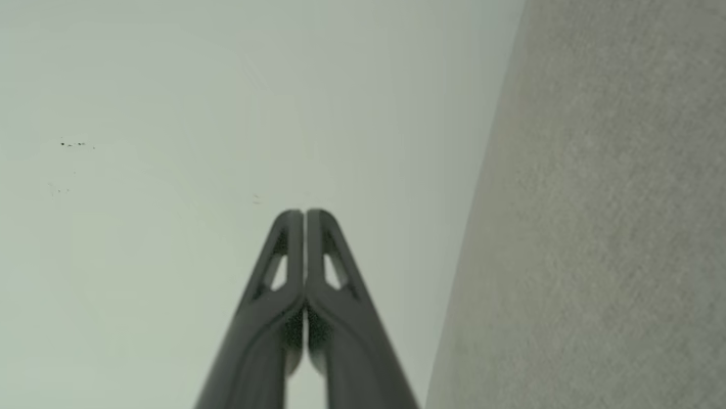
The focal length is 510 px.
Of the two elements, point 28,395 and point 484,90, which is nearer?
point 484,90

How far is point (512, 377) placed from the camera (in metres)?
0.368

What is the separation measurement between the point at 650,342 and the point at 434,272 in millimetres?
593

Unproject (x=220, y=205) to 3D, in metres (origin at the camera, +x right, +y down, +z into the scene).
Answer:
(-0.212, 0.000, 0.723)

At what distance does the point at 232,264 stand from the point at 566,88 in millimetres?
620

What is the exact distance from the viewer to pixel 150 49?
0.579 metres

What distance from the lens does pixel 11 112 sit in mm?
615

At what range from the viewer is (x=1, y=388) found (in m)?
0.971

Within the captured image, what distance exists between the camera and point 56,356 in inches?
36.13

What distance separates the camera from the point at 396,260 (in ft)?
2.647

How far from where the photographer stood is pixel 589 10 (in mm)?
272

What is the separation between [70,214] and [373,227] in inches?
18.40

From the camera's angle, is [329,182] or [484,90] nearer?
[484,90]

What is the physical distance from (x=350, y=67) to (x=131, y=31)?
26.8 centimetres

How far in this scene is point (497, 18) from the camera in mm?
585

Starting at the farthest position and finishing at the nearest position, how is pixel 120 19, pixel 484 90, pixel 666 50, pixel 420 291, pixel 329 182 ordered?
1. pixel 420 291
2. pixel 329 182
3. pixel 484 90
4. pixel 120 19
5. pixel 666 50

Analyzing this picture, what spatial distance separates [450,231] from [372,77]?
279 millimetres

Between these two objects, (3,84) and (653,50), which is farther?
(3,84)

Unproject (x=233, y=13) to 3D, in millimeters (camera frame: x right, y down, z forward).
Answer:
(-150, -222, 560)

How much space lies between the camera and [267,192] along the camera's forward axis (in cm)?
71.3

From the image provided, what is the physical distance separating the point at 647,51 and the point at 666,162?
4.9cm

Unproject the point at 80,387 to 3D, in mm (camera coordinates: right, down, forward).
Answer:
(-592, 385, 981)

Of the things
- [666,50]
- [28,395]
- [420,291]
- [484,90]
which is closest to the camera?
[666,50]
